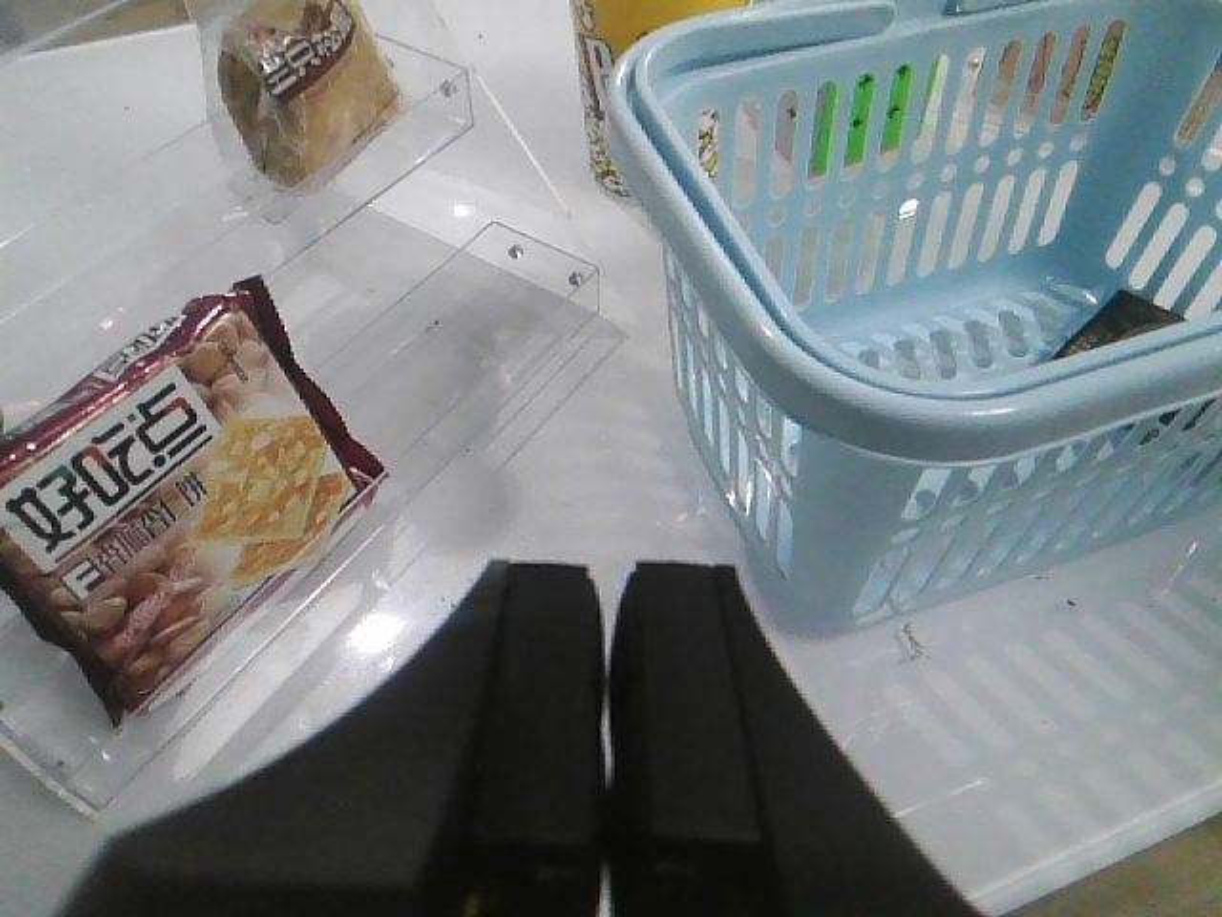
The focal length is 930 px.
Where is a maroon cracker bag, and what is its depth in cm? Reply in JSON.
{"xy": [193, 472], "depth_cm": 36.9}
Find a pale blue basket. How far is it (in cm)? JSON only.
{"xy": [898, 201], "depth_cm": 47.4}
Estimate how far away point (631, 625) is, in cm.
10.2
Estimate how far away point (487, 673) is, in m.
0.09
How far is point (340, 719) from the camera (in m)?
0.08
